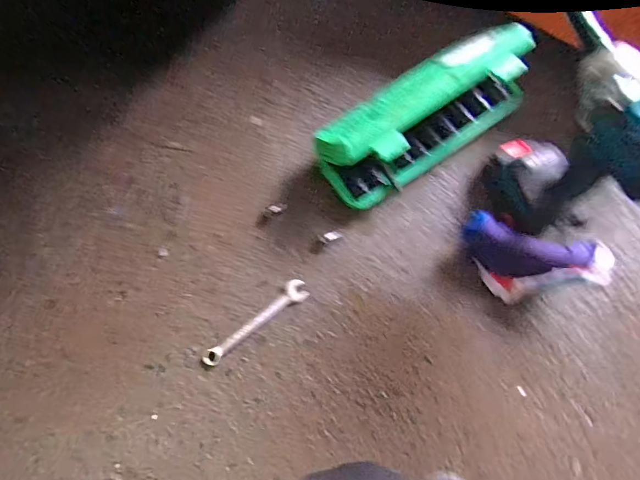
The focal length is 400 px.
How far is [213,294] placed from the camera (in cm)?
51.0

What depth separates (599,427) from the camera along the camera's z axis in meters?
0.47

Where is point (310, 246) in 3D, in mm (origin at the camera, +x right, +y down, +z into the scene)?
(-13, 9, 523)

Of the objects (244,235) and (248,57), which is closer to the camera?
(244,235)

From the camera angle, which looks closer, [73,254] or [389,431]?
[389,431]

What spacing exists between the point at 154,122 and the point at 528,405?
60.9cm

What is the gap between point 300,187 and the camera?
1.777ft

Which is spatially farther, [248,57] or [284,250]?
[248,57]

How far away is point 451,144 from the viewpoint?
1.742 ft

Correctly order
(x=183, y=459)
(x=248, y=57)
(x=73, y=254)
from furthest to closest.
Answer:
(x=248, y=57), (x=73, y=254), (x=183, y=459)

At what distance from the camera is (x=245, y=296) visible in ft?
1.67

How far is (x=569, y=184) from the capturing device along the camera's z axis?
0.44 metres

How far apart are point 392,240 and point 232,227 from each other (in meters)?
0.21

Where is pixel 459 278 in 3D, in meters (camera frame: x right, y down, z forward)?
(0.178, 0.049, 0.512)

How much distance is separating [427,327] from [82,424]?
1.415 feet

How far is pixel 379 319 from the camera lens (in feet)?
1.65

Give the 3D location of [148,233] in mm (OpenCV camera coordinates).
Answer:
(-227, -8, 531)

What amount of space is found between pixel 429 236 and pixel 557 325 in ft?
0.62

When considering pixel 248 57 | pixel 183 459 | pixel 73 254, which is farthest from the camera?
pixel 248 57

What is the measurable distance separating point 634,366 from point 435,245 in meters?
0.28

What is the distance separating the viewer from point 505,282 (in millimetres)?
492

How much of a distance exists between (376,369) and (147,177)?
1.290 ft

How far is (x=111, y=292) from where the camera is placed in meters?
0.51
